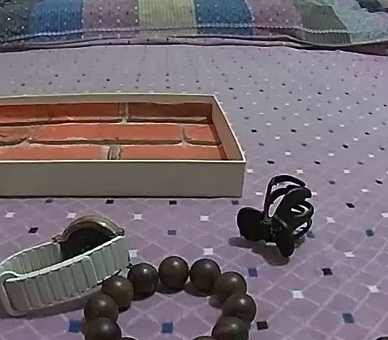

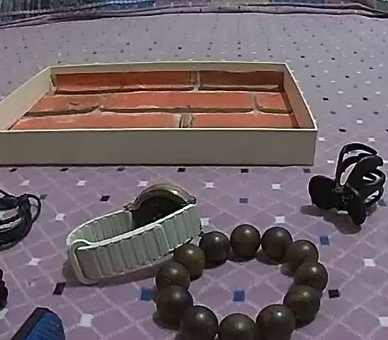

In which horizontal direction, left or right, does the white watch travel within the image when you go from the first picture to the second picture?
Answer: Right.
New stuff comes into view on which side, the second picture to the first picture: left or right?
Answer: Right.
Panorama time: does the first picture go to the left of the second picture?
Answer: No.
